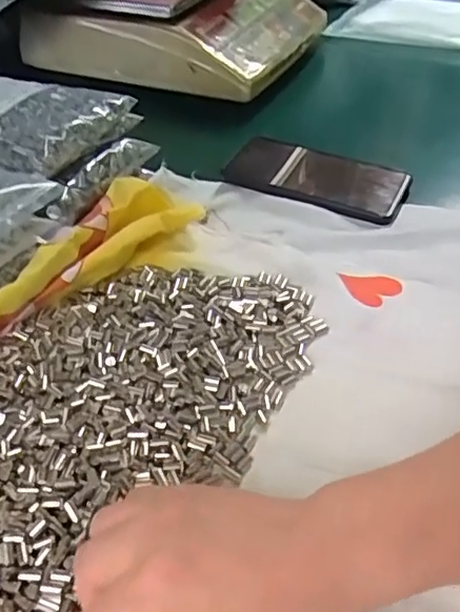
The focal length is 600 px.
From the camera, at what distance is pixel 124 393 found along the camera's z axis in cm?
36.6

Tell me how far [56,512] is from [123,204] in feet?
0.816

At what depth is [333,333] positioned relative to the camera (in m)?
0.421

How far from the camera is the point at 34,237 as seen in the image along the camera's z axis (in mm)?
429

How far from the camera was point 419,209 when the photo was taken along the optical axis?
528 mm

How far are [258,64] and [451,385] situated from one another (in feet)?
1.568

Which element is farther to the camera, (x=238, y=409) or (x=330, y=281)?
(x=330, y=281)

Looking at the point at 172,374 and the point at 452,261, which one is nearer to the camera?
the point at 172,374

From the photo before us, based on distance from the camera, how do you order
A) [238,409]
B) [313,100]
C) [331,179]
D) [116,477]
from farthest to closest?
[313,100] → [331,179] → [238,409] → [116,477]

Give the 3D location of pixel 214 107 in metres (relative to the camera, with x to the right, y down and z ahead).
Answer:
(-0.019, -0.233, 0.710)

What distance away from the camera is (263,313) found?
435 mm

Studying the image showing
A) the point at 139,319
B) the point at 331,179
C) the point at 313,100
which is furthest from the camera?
the point at 313,100

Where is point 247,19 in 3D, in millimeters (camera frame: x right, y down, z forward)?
(22, -351, 740)

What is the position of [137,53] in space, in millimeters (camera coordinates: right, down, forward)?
(-108, -294, 701)

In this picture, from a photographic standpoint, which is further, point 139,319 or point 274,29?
point 274,29

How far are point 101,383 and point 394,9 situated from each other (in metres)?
0.795

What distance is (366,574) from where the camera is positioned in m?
0.241

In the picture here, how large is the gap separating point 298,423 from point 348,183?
0.275 meters

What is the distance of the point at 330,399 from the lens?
0.381 meters

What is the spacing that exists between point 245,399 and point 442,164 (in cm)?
39.3

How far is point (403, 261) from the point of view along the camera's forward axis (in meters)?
0.477

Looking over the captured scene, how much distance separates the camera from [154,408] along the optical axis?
0.361m

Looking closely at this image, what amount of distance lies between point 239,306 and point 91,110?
21.0cm
